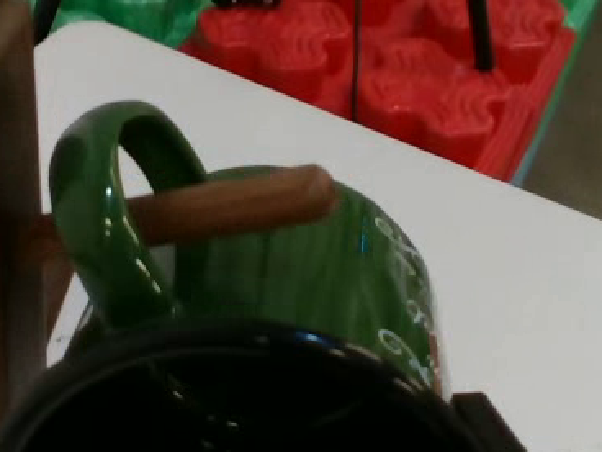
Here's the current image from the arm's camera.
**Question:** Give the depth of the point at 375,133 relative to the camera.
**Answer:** About 0.700 meters

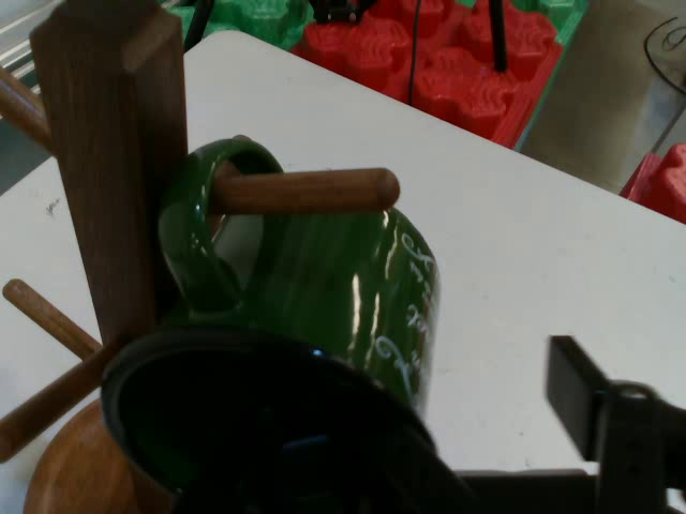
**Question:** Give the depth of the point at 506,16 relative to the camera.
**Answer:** About 0.924 meters

